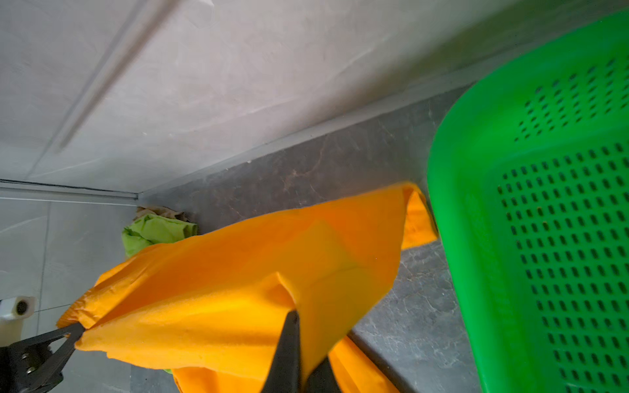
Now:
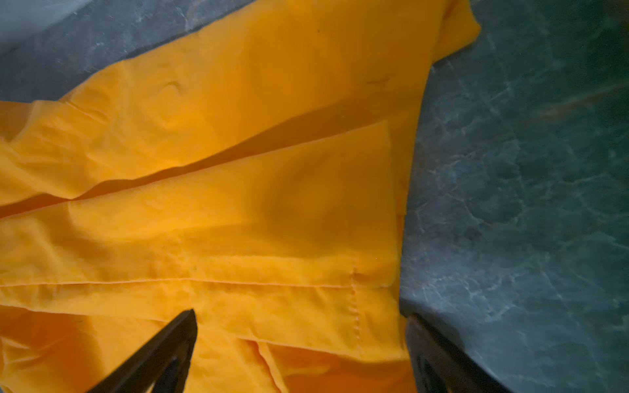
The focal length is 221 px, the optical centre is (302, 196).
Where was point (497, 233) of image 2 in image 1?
[444, 317]
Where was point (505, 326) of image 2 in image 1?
[454, 371]
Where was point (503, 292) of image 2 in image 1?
[451, 351]
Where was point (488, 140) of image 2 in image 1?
[435, 268]
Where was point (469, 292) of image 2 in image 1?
[433, 348]
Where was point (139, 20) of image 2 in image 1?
[260, 179]
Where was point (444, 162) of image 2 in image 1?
[415, 275]
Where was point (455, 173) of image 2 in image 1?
[420, 282]
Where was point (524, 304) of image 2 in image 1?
[462, 359]
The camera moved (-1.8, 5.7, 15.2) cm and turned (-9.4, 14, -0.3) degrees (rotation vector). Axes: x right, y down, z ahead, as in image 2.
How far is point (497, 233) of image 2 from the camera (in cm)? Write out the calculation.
Match in image 1: (444, 317)
Lens distortion: small, but non-square pixels can throw off triangulation
Estimated depth ~ 11.4 cm
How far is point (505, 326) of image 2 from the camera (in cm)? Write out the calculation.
Match in image 1: (454, 371)
Lens distortion: small, but non-square pixels can throw off triangulation
Estimated depth ~ 11.5 cm
